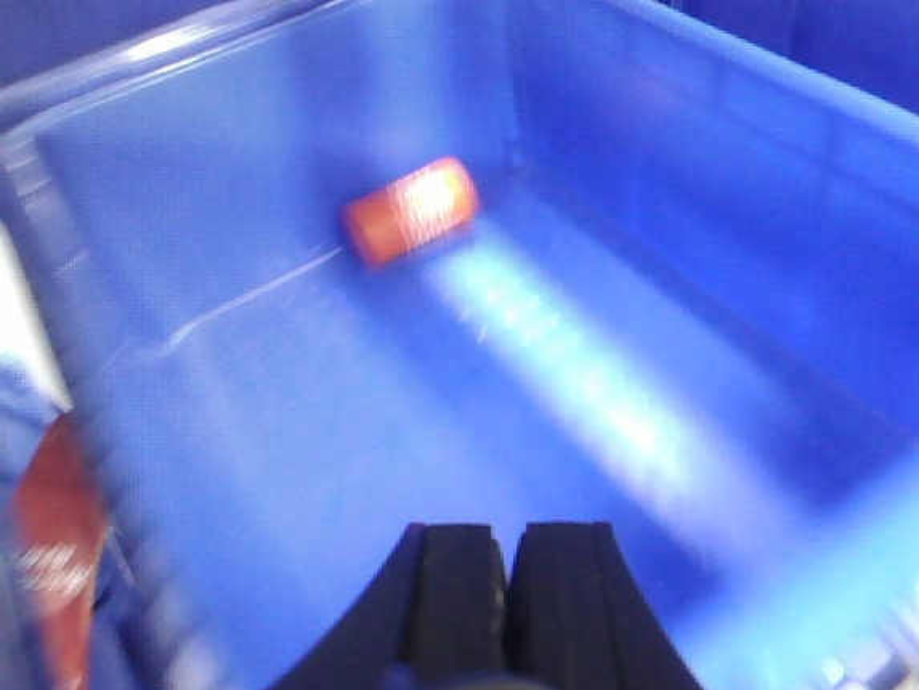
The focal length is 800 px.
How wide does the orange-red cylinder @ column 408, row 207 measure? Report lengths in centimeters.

Approximately 4.8 cm

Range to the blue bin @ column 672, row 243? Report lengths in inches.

Approximately 19.3 in

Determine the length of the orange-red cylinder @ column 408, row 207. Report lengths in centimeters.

Approximately 9.4 cm

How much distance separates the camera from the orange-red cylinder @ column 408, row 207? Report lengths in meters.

Approximately 0.532 m

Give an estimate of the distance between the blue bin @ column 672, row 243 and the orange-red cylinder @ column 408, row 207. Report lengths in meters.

Approximately 0.174 m

